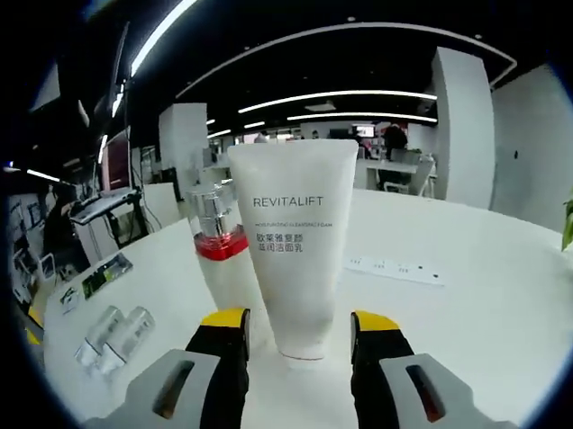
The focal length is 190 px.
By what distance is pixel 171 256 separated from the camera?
35.5 cm

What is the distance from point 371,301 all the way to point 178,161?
4.737m

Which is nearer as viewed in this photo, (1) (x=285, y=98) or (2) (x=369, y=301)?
(2) (x=369, y=301)

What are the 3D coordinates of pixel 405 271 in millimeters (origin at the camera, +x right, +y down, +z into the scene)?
(195, 91, 258)

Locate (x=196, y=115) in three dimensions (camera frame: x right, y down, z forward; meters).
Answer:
(-2.289, -2.518, 3.975)

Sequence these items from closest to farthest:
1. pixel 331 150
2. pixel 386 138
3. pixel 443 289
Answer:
pixel 331 150 < pixel 443 289 < pixel 386 138

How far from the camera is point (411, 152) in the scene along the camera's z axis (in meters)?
2.795

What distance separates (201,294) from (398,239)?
393 millimetres

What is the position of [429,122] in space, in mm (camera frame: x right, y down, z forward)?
(3689, -2518, 3553)

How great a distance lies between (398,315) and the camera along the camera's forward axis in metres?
0.180

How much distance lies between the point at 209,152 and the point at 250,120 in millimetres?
2283

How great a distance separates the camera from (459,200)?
5.384 ft

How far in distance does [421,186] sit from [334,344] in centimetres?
165.0

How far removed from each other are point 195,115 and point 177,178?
1.655 m

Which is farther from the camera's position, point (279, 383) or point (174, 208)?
point (174, 208)

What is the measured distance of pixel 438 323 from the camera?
0.147m

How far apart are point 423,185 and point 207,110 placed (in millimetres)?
5373

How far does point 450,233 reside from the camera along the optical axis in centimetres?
35.4

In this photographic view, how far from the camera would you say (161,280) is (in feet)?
0.908

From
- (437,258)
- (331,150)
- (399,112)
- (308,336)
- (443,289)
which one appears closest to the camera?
(331,150)

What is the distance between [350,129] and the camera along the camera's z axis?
4471mm

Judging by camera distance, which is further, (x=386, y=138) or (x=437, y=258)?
(x=386, y=138)

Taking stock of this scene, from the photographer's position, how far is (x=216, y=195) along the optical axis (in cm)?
11.8
